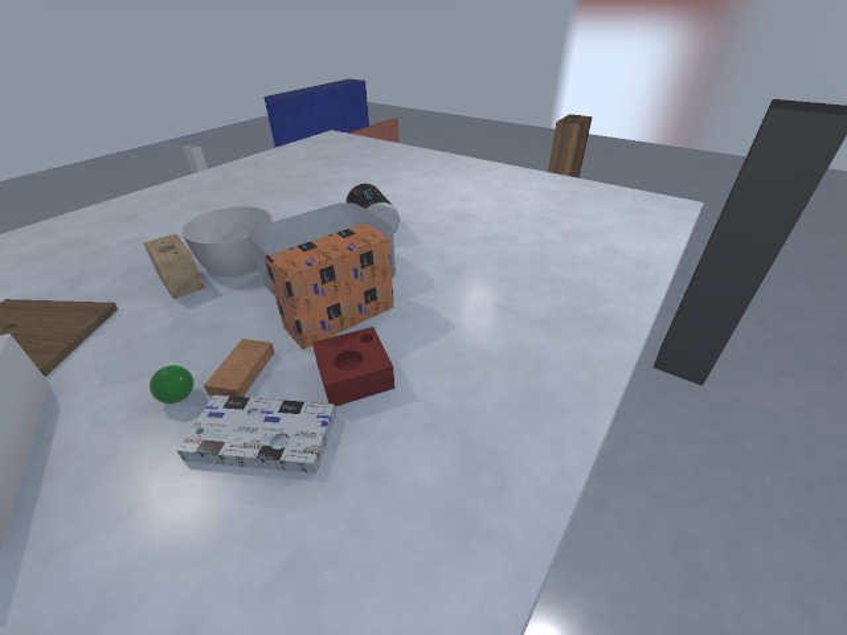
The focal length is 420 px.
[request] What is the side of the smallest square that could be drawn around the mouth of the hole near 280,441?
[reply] 1.9 cm
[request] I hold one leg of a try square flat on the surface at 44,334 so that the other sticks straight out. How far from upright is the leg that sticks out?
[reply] 0°
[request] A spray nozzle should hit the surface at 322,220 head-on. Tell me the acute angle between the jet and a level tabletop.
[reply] 0°
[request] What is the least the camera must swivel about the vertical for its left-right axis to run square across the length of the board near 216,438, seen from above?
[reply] 83°
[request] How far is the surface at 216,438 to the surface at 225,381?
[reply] 7.8 cm
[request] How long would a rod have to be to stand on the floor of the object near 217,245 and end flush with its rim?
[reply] 6.6 cm
